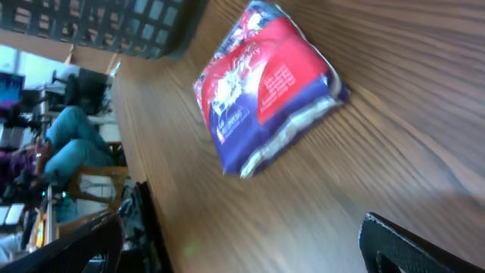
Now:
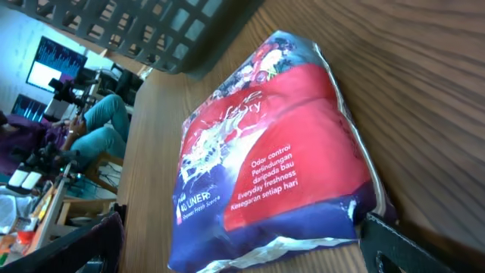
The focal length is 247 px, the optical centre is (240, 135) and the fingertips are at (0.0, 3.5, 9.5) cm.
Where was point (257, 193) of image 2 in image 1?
[274, 96]
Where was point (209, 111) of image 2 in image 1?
[217, 67]
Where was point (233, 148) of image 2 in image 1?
[248, 80]
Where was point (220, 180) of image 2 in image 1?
[245, 102]
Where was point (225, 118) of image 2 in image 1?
[234, 66]
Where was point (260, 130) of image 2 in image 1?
[264, 62]
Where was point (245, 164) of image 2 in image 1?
[261, 85]
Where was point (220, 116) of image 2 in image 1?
[228, 67]
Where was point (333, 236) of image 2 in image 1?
[322, 99]
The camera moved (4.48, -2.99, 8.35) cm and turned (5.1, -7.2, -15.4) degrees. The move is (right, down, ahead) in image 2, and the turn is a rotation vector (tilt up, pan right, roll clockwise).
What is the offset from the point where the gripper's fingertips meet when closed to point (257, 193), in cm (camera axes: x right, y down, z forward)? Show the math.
Match in image 1: (274, 96)
Lens distortion: small
With the camera's turn undone = (274, 96) rotated by (-5.1, 7.2, 15.4) degrees = (312, 132)
Parallax in y = 132 − 193 = -61 px
Pixels from centre = 132 − 135 = -3 px
Depth = (focal length × move down − pixels from centre × move ahead) / parallax = (247 × (-2.99) − (-3) × 8.35) / (-61) = (-738.53 − (-25.05)) / (-61) = -713.48 / (-61) = 11.7 cm
Right of the camera = (x − centre x) × depth / focal length = (257 − 240) × 11.7 / 247 = 0.8 cm
Down from the camera = (y − centre y) × depth / focal length = (193 − 135) × 11.7 / 247 = 2.7 cm
From the fingertips = (right, down, depth) − fingertips = (0.8, 2.7, 11.7) − (0.0, 3.5, 9.5) = (0.8, -0.8, 2.2) cm
Between the fingers? no
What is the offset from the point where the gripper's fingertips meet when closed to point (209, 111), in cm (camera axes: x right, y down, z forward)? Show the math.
Match in image 1: (217, 67)
Lens distortion: small
With the camera's turn undone = (217, 67) rotated by (-5.1, 7.2, 15.4) degrees = (264, 90)
Parallax in x = 264 − 209 = 55 px
Pixels from centre = 264 − 240 = 24 px
Depth = (focal length × move right − pixels from centre × move ahead) / parallax = (247 × 4.48 − 24 × 8.35) / 55 = (1106.56 − 200.4) / 55 = 906.16 / 55 = 16.5 cm
Right of the camera = (x − centre x) × depth / focal length = (209 − 240) × 16.5 / 247 = -2.1 cm
Down from the camera = (y − centre y) × depth / focal length = (111 − 135) × 16.5 / 247 = -1.6 cm
From the fingertips = (right, down, depth) − fingertips = (-2.1, -1.6, 16.5) − (0.0, 3.5, 9.5) = (-2.1, -5.1, 7.0) cm
Between the fingers? no
